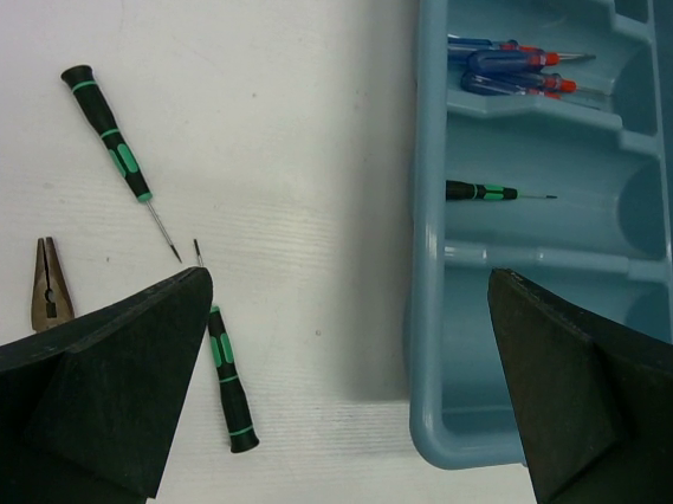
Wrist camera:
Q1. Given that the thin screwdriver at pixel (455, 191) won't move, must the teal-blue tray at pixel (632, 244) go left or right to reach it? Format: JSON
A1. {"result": "left"}

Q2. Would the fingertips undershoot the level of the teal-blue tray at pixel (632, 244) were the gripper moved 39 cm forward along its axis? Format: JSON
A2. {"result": false}

